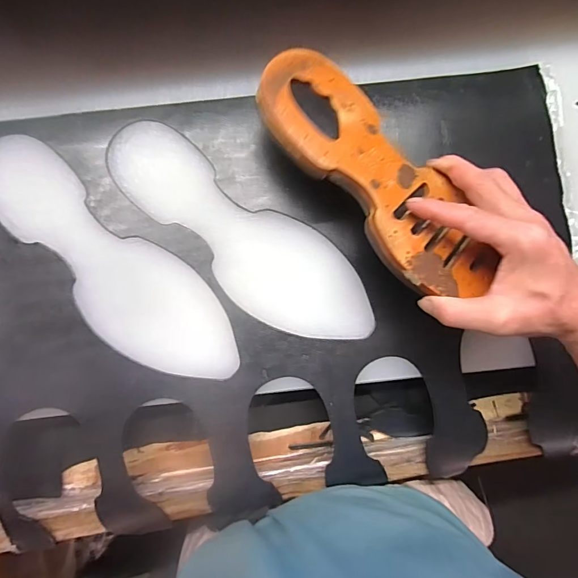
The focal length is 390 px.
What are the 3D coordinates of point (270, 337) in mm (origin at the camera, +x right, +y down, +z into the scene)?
(-18, 45, 369)

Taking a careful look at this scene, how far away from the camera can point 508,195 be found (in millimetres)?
300

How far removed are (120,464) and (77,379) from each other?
0.286 ft

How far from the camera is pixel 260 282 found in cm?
37.1

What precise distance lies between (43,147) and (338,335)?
0.318m

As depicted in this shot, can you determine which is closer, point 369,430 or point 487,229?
point 487,229

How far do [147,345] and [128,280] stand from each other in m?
0.061

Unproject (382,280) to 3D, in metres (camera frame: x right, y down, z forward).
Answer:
(0.089, -0.008, 0.378)

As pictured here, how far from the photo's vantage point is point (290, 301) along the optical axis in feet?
1.225

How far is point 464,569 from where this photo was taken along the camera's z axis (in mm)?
265

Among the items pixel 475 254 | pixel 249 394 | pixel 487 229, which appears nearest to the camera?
pixel 487 229

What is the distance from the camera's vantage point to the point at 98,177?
0.361m

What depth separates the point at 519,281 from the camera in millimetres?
278

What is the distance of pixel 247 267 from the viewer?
37.0cm

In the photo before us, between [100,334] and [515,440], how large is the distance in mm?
420

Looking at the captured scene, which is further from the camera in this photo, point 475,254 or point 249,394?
point 249,394

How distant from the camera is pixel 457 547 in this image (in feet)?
0.966

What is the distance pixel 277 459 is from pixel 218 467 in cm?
7.6

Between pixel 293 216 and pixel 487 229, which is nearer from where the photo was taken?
pixel 487 229

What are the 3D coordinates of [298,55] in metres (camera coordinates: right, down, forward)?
(0.008, -0.187, 0.315)

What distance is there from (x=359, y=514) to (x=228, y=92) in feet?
1.308

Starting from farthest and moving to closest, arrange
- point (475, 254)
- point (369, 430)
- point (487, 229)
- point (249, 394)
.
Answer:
1. point (369, 430)
2. point (249, 394)
3. point (475, 254)
4. point (487, 229)

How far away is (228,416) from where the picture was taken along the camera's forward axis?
0.357 m
